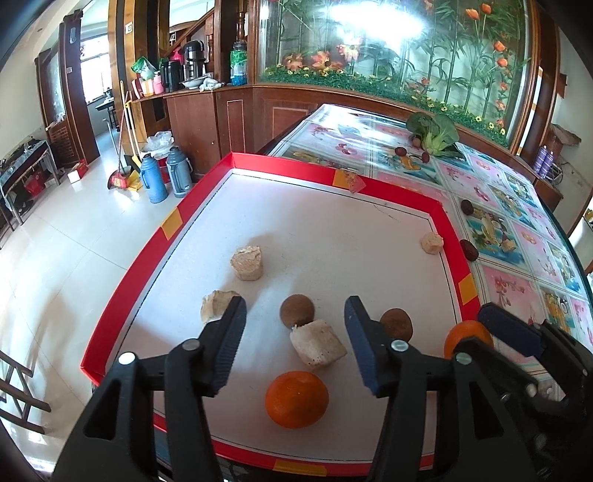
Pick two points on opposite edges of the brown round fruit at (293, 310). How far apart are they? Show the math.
Physical span ~ 2.2 cm
Endpoints: (279, 313), (314, 307)
Apparent span = sqrt((314 - 279)**2 + (313 - 307)**2) = 36 px
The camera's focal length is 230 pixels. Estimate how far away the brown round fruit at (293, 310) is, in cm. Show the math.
Depth = focal length * physical span / apparent span = 230 * 2.2 / 36 = 14.1 cm
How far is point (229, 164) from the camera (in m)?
0.25
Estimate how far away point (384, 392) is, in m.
0.06
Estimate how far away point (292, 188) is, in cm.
25.1
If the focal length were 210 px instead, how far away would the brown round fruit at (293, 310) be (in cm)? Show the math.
Depth = focal length * physical span / apparent span = 210 * 2.2 / 36 = 12.8 cm
